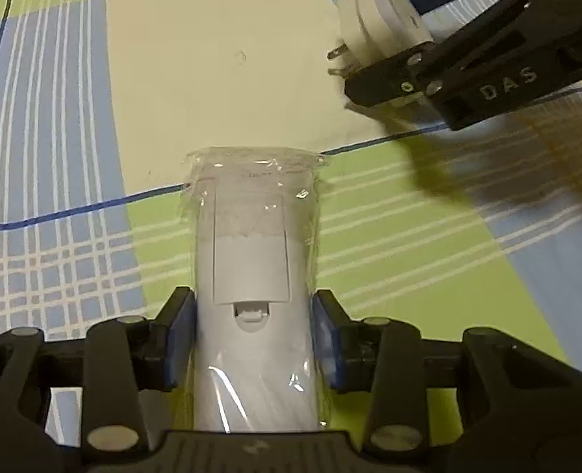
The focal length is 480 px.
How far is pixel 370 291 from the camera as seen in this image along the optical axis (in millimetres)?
183

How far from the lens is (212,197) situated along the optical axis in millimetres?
173

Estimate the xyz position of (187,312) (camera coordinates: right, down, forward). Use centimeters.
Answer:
(-3.0, 2.2, 13.7)

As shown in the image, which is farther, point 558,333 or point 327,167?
point 327,167

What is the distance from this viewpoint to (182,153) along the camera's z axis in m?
0.21

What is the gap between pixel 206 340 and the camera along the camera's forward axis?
0.15 meters

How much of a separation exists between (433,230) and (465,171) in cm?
4.1

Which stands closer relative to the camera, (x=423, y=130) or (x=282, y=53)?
(x=423, y=130)

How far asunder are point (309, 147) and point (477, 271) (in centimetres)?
9.3

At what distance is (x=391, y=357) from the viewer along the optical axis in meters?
0.09

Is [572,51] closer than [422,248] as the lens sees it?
Yes

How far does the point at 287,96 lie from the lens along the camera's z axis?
0.24m

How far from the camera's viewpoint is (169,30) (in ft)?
0.84

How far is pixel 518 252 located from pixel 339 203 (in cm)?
8.3

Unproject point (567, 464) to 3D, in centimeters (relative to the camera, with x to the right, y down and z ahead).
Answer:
(3.8, 3.2, 5.4)

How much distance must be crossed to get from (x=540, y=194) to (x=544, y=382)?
163mm

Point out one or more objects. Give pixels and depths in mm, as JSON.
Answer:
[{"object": "wrapped white remote", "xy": [254, 262], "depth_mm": 159}, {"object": "checked tablecloth", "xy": [202, 41], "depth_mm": 254}]

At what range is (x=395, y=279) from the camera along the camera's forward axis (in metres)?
0.19
